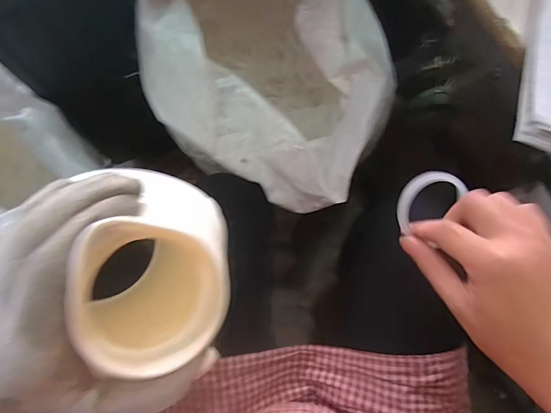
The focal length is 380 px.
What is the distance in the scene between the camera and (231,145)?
0.50 meters

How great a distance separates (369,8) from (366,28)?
0.04 m

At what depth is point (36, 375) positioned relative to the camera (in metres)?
0.16

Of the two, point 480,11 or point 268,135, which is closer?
point 480,11

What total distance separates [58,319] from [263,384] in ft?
1.09

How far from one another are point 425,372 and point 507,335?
18.0 centimetres

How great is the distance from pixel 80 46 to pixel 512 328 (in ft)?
2.07

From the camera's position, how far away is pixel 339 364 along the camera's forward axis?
17.55 inches

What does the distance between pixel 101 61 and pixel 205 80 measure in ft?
0.85

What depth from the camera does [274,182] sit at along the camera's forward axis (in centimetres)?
51.1

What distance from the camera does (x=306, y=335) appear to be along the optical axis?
843 millimetres

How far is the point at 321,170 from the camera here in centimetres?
49.7

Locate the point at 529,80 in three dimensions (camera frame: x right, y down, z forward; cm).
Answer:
(23.8, -11.9, 35.1)

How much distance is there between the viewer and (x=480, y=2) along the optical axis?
1.293ft

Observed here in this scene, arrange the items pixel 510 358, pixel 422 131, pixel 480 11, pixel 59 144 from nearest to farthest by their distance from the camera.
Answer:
pixel 510 358, pixel 480 11, pixel 59 144, pixel 422 131

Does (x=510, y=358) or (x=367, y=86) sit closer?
(x=510, y=358)

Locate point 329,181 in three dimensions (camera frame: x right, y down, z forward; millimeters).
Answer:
(70, -33, 492)

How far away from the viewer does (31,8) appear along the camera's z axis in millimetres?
499

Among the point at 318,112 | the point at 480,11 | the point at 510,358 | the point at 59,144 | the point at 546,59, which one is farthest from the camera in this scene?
the point at 59,144

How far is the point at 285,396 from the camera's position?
1.484ft

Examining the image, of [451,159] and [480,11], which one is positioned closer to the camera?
[480,11]

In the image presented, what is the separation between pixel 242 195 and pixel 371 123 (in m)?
0.42

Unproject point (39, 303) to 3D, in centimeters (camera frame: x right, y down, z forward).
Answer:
(-9.9, 4.1, 16.2)
